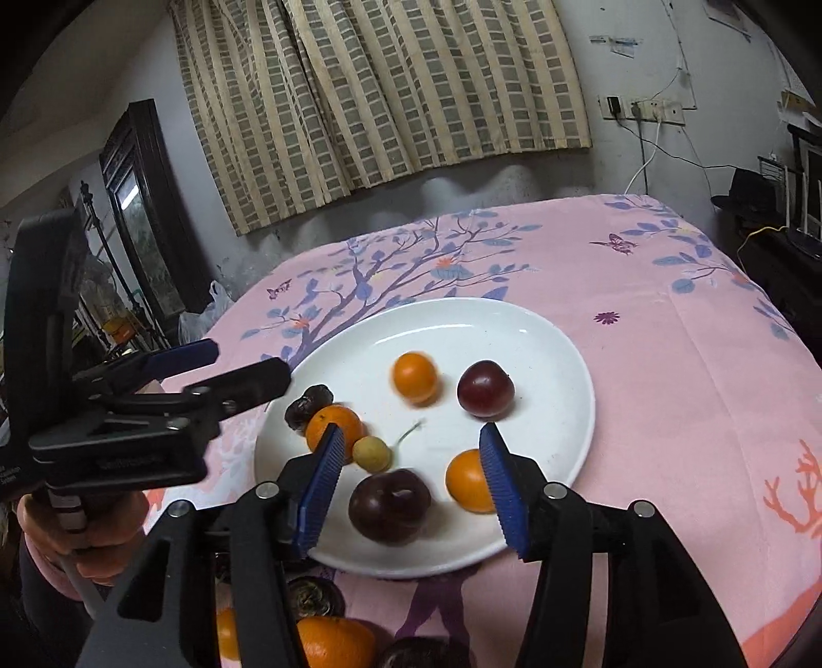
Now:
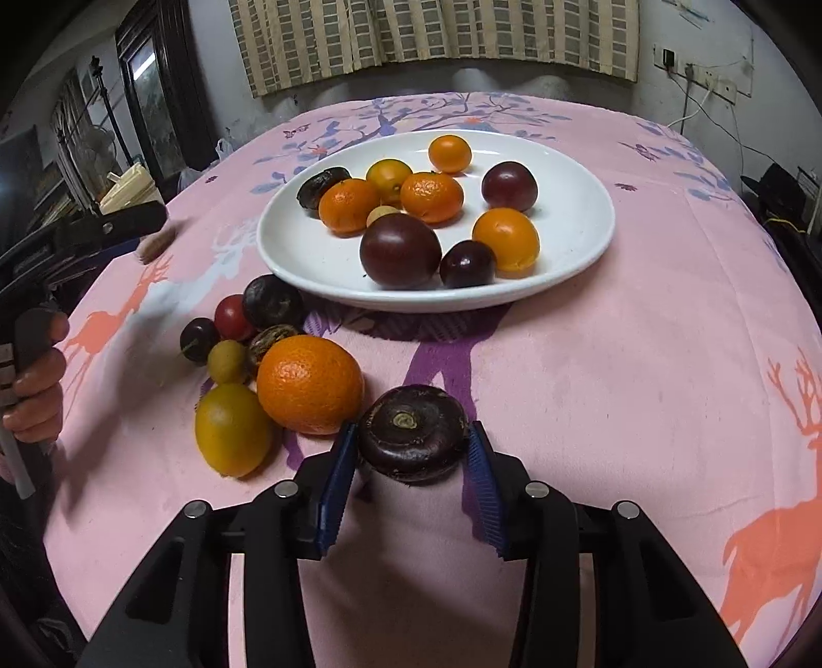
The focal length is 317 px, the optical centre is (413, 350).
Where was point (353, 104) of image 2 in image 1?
[330, 248]
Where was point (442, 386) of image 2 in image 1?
[440, 622]
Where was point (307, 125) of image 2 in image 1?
[289, 281]
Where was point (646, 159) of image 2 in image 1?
[622, 254]
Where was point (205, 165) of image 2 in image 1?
[201, 308]
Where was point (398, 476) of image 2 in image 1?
out of view
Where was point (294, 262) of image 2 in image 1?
hidden
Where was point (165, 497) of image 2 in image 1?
out of view
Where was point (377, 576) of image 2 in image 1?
out of view
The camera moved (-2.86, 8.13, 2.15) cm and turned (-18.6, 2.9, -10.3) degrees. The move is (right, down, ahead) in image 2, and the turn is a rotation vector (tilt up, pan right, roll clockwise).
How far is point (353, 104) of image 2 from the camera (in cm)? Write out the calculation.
Same point in image 1: (330, 248)
Lens distortion: too large to triangulate
Estimated depth ≈ 55.4 cm
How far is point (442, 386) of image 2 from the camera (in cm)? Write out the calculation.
Same point in image 1: (440, 622)
Lens distortion: too large to triangulate
Estimated depth ≈ 14.4 cm
